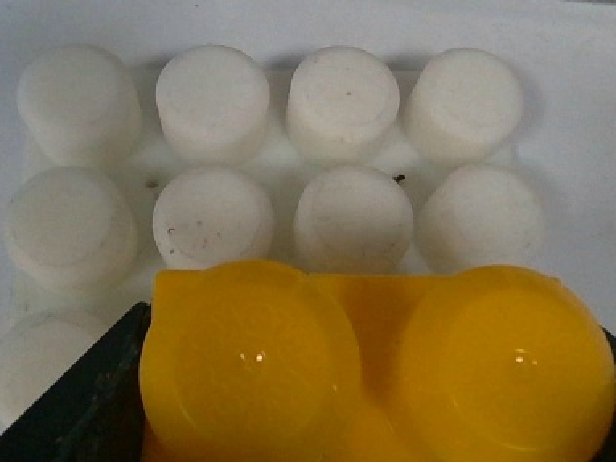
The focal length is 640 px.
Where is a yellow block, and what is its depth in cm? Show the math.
Location: (288, 380)
Edge pixels: (140, 375), (615, 378)
Span in pixels = sqrt((615 - 140)^2 + (378 - 375)^2) = 475 px
Physical span ≈ 5.6 cm
Depth = focal length * physical span / span in pixels = 640 * 5.6 / 475 = 7.5 cm
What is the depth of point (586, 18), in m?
0.201
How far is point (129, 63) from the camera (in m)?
0.177
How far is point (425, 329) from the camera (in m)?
0.077
